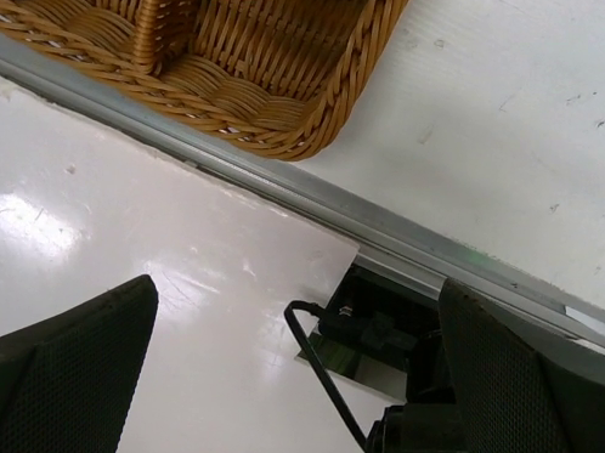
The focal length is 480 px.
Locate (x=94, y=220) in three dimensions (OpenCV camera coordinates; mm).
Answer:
(-164, -5, 378)

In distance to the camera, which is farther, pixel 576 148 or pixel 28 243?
pixel 28 243

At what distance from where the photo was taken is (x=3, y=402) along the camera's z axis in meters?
0.079

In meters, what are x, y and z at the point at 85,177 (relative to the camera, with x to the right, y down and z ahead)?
(-0.161, -0.036, 0.358)

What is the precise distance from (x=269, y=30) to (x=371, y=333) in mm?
230

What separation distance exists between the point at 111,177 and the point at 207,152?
0.263 ft

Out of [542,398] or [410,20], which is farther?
[410,20]

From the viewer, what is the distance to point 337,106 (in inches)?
8.98

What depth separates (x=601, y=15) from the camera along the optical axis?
0.770 ft

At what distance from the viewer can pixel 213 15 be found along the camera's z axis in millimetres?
270

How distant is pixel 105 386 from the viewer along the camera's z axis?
11.5 centimetres

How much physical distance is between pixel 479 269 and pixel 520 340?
254 millimetres

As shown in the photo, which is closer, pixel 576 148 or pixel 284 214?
pixel 576 148

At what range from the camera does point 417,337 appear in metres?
0.356

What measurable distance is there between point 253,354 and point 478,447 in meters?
0.321

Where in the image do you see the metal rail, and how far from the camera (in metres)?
(436, 256), 0.337 metres

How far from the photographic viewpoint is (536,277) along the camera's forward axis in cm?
31.6

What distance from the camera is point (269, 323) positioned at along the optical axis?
0.392 meters
